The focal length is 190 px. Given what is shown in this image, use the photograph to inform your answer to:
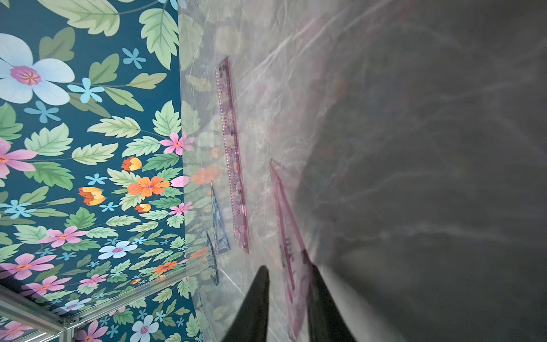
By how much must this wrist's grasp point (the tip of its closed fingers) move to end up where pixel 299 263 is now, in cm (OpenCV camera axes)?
(1.0, 0.5, 2.4)

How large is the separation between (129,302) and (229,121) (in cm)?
100.3

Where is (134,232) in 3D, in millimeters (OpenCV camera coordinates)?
(-432, 181, 558)

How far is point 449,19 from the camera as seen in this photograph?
49 millimetres

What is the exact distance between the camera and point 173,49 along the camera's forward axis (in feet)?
0.954

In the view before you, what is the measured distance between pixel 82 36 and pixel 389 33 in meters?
0.353

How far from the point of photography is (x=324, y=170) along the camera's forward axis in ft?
0.299

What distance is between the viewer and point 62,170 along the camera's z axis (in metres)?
0.338

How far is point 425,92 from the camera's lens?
0.181ft

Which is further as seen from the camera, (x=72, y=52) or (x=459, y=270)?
(x=72, y=52)

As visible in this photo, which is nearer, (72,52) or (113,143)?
(72,52)

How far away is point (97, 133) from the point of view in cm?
32.2

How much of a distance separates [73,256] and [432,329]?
76.1cm

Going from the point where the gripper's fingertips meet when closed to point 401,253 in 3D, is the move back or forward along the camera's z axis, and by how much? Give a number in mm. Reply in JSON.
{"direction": "back", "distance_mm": 27}

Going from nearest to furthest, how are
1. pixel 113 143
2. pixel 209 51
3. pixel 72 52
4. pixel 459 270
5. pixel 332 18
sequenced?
pixel 459 270, pixel 332 18, pixel 209 51, pixel 72 52, pixel 113 143

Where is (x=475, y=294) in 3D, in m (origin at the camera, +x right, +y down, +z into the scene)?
(0.054, 0.033, 0.053)

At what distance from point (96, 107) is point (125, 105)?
0.120 ft

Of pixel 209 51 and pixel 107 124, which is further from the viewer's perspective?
pixel 107 124

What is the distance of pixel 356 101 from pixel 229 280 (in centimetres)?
27.7

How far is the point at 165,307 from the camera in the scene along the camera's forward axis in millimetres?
813

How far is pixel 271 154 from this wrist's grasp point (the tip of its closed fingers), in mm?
66

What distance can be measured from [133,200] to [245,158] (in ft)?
1.532

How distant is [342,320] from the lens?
6.2 cm

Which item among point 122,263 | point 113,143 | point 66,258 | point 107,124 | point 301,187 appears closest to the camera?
point 301,187

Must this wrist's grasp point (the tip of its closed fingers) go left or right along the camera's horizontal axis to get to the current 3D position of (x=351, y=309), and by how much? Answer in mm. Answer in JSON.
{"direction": "right", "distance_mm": 32}

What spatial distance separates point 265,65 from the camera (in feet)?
0.383

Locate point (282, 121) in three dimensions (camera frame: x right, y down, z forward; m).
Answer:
(0.000, -0.024, 0.111)
